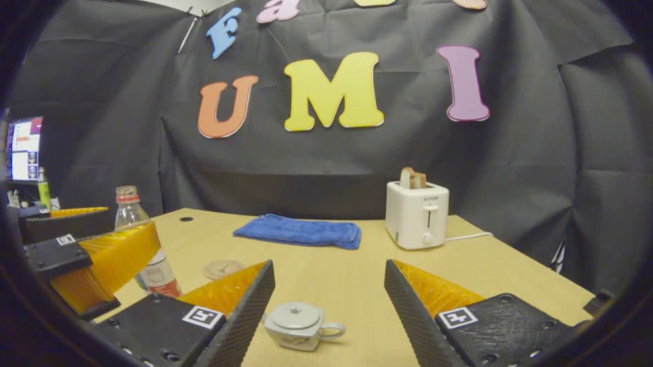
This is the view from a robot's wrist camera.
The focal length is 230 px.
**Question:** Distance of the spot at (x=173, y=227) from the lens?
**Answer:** Along the camera's viewing axis, the spot at (x=173, y=227) is 62.0 cm out.

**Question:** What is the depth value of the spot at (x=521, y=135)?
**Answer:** Seen from the camera, the spot at (x=521, y=135) lies at a depth of 52.4 cm.

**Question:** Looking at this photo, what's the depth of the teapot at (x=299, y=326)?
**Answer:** The distance from the camera to the teapot at (x=299, y=326) comes out to 19.2 cm.

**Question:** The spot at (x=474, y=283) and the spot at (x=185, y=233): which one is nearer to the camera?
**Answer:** Looking at the spot at (x=474, y=283) and the spot at (x=185, y=233), what sits nearer the lens is the spot at (x=474, y=283).

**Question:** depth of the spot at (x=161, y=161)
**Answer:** The depth of the spot at (x=161, y=161) is 89.6 cm.

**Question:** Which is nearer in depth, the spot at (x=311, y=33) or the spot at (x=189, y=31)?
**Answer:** When the spot at (x=311, y=33) and the spot at (x=189, y=31) are compared by distance to the camera, the closer is the spot at (x=311, y=33).

